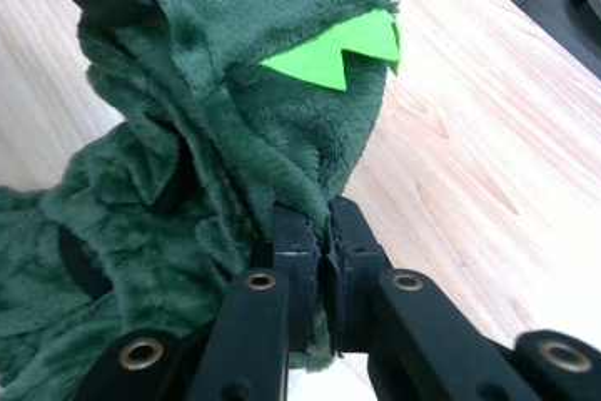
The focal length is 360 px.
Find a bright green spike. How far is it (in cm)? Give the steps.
Position in the image: (366, 35)
Opposite edges: (325, 32), (345, 85)
Span in the image = sqrt((345 - 325)^2 + (85 - 32)^2) = 57 px
Real span ≈ 1.4 cm
Distance = focal length * real span / span in the image = 360 * 1.4 / 57 = 8.8 cm
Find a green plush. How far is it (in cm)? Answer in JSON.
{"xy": [84, 261], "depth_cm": 16.5}
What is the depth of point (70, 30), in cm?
24.5
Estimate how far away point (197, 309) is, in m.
0.167
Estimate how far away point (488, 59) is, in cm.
31.3
